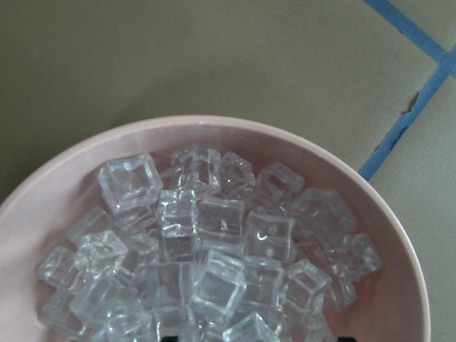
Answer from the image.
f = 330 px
[request] How far is the pink bowl near 390,311 from where the picture was taken? Answer in inches. Answer in JSON.
[reply] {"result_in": 6.4}
[request] How far is the ice near 130,182 from where the picture was taken? Answer in inches. Answer in JSON.
[reply] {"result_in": 6.5}
[request] width of the ice near 130,182? Answer in inches. Answer in JSON.
[reply] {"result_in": 1.2}
[request] Estimate, in the real 3D scene, the distance from the pink bowl near 390,311 to the ice near 130,182. Answer in inches. Answer in JSON.
[reply] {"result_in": 5.7}
